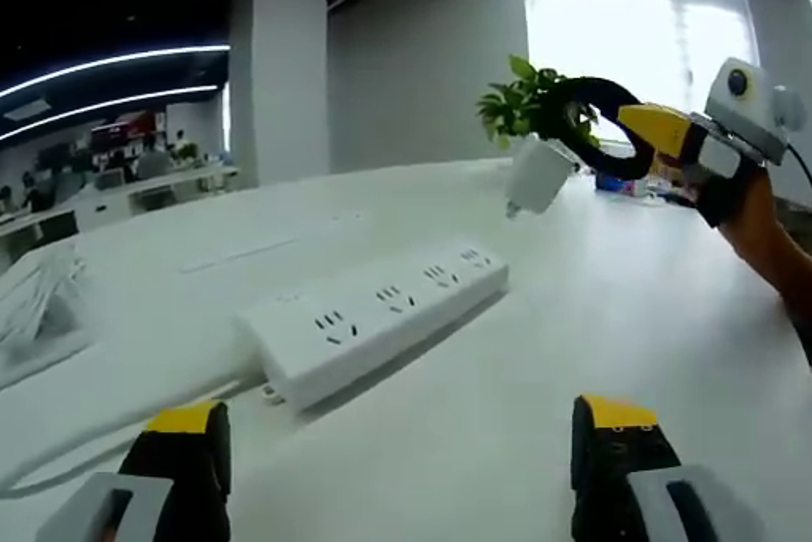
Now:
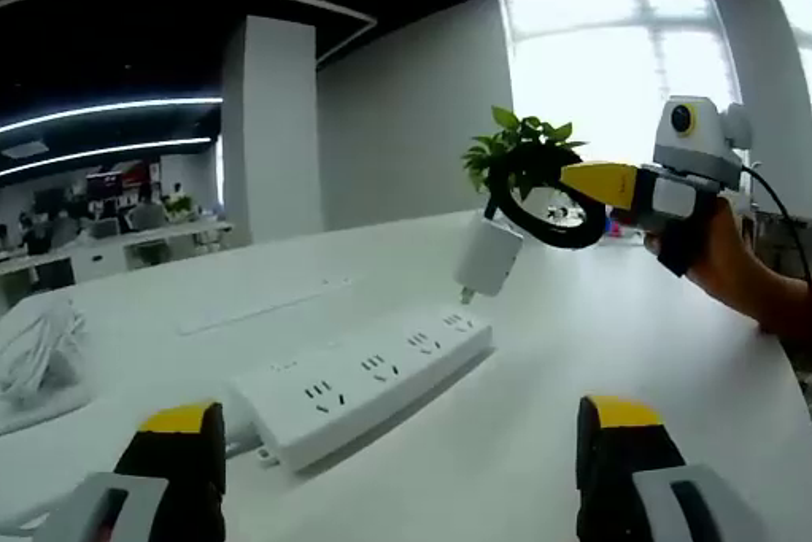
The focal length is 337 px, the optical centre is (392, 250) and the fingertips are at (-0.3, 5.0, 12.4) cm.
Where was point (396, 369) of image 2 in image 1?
[412, 300]
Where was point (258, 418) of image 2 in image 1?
[264, 350]
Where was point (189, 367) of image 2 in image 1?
[192, 306]
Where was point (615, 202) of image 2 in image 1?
[665, 148]
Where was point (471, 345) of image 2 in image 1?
[488, 282]
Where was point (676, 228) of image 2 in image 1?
[716, 184]
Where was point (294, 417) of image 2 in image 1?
[303, 348]
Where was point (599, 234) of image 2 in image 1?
[643, 173]
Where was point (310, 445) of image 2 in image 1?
[320, 379]
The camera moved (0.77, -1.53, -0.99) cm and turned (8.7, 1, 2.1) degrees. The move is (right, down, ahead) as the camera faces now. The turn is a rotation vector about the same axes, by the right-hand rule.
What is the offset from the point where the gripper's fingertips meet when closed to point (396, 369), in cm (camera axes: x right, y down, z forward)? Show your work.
In image 1: (412, 300)
Lens distortion: too large to triangulate
Depth by eye ≈ 21.1 cm
Right of the camera ≈ 0.2 cm
Down from the camera ≈ 7.8 cm
From the fingertips = (right, down, depth) - fingertips = (0.2, 7.8, 21.1) - (-0.3, 5.0, 12.4) = (0.5, 2.8, 8.7) cm
Between the fingers? no
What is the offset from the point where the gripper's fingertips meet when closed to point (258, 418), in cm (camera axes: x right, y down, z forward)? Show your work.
In image 1: (264, 350)
Lens distortion: too large to triangulate
Depth by eye ≈ 15.8 cm
Right of the camera ≈ -7.4 cm
Down from the camera ≈ 9.2 cm
From the fingertips = (right, down, depth) - fingertips = (-7.4, 9.2, 15.8) - (-0.3, 5.0, 12.4) = (-7.1, 4.2, 3.4) cm
Between the fingers? no
